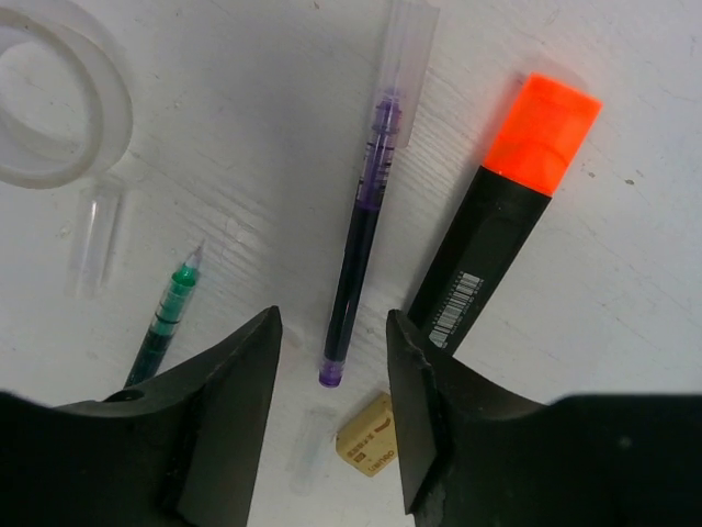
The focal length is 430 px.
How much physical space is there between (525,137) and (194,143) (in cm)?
11.0

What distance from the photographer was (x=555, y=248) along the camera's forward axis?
0.544 feet

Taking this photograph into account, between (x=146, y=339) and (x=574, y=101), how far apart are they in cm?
17.5

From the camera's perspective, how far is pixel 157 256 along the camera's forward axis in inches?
6.38

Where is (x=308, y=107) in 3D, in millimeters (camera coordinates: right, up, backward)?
(-14, 55, -144)

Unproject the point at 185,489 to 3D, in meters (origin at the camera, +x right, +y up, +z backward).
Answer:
(-0.026, -0.034, -0.067)

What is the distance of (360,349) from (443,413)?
0.118 meters

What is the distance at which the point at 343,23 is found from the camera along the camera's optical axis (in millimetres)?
135

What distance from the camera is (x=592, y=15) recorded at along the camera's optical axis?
13.6 cm

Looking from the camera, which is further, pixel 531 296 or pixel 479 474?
pixel 531 296

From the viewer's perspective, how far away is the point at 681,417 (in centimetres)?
3.4

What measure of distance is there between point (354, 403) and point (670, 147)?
15.8cm

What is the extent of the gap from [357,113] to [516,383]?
133mm

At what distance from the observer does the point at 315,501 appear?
0.697ft

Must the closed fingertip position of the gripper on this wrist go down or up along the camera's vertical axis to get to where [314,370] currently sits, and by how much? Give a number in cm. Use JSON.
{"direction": "down", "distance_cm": 2.6}

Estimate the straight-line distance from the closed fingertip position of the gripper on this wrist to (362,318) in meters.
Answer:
0.028

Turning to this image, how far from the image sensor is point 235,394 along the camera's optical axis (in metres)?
0.086

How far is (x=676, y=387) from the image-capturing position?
0.632 feet

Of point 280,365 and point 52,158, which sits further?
point 280,365

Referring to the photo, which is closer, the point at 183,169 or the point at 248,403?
the point at 248,403

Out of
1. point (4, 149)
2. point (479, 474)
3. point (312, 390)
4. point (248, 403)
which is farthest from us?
point (312, 390)

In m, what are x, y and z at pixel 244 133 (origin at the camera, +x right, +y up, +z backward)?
(-0.037, 0.047, -0.146)

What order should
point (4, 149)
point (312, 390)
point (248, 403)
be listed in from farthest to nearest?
point (312, 390) > point (4, 149) > point (248, 403)

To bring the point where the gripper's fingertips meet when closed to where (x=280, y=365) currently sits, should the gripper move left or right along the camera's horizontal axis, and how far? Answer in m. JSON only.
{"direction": "left", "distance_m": 0.024}

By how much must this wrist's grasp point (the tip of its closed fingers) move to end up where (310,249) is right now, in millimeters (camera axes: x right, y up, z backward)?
(-9, 24, -14)

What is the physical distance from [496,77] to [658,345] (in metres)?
0.135

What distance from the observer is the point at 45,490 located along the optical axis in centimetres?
3.8
